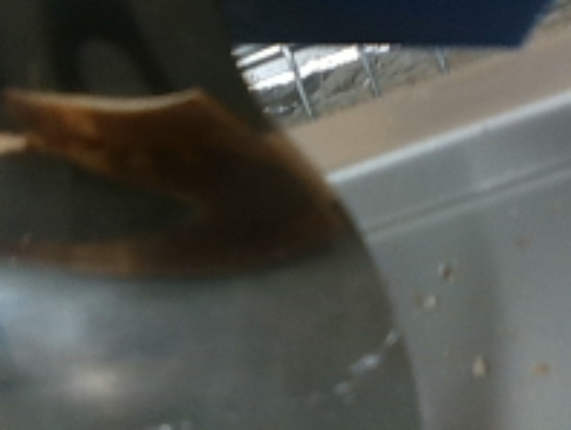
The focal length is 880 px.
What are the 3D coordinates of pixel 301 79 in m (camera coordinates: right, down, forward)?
(0.005, -0.042, 0.271)

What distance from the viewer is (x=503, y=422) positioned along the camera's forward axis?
117 mm

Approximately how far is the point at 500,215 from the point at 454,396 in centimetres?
2.5

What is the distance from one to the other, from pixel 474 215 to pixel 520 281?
0.011m

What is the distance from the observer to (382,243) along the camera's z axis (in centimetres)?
11.7

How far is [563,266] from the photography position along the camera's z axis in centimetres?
11.4

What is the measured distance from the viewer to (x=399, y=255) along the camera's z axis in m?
0.117

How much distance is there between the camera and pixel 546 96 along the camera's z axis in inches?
4.49

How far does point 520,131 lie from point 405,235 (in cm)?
2.0

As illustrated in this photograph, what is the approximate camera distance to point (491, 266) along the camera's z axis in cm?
11.5

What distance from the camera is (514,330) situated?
11.5 cm

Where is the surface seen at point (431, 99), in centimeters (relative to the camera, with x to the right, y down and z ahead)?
(2.1, -1.6, 12.3)

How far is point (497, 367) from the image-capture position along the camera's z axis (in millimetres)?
116

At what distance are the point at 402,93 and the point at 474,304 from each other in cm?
3.3

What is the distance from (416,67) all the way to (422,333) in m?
0.167

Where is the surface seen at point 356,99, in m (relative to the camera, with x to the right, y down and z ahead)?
(0.022, -0.036, 0.276)

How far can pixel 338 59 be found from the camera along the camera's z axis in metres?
0.267
